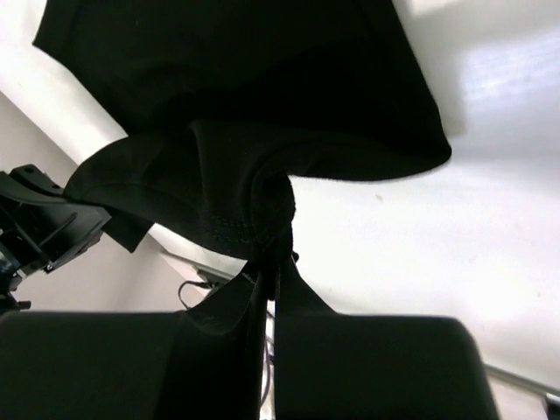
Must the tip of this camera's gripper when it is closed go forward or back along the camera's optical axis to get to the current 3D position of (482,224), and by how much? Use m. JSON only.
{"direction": "forward", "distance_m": 0.028}

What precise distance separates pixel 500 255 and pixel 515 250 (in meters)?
0.01

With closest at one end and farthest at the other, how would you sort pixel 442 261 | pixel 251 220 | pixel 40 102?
1. pixel 251 220
2. pixel 442 261
3. pixel 40 102

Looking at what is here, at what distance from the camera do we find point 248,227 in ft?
0.41

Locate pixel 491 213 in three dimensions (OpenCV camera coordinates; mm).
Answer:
(101, 3, 168)

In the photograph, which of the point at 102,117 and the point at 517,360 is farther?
the point at 102,117

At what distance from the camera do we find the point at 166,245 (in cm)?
77.6

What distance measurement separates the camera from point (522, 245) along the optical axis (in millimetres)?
171

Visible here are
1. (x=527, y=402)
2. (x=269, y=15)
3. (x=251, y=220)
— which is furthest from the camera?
(x=527, y=402)

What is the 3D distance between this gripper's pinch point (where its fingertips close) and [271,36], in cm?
10.0

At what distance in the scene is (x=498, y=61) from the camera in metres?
0.12

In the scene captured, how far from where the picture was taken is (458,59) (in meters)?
0.12

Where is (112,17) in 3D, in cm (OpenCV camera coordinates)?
(-11.6, -12.6, 22.5)

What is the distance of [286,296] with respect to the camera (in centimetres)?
8.9

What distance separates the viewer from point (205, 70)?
0.21 meters

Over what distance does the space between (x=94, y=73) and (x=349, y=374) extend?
13.82 inches

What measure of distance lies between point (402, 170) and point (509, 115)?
2.00 inches

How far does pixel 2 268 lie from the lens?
0.34 m

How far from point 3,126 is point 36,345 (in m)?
0.84

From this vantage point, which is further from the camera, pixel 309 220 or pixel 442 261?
pixel 309 220

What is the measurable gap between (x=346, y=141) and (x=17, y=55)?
17.91 inches

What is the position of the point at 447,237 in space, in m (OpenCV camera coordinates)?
(0.094, 0.018, 0.201)

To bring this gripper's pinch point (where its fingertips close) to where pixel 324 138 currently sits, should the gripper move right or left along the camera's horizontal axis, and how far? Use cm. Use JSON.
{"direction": "right", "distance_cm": 2.3}

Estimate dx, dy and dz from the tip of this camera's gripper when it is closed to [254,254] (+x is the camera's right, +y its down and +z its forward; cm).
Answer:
(-0.7, -0.2, -2.2)

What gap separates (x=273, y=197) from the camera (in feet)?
0.43

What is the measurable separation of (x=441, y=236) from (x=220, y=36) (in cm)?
16.8
